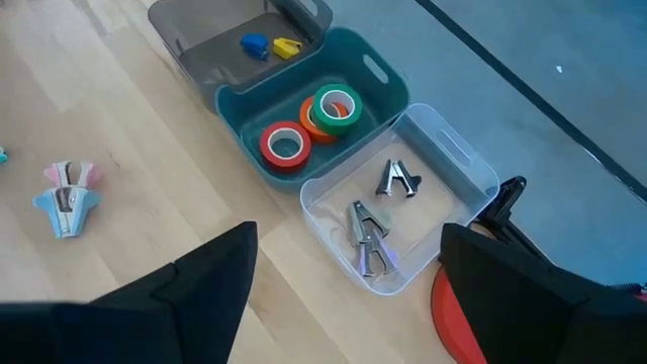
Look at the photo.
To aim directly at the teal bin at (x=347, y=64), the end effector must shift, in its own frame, up.
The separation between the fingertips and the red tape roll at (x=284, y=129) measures 31.8 centimetres.
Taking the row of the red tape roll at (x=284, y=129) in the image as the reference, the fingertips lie below it.
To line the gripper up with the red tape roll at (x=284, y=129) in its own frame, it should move 5.8 centimetres to the left and 2.9 centimetres down.
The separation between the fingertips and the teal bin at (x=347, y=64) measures 38.1 centimetres.
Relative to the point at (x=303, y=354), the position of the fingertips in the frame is higher.
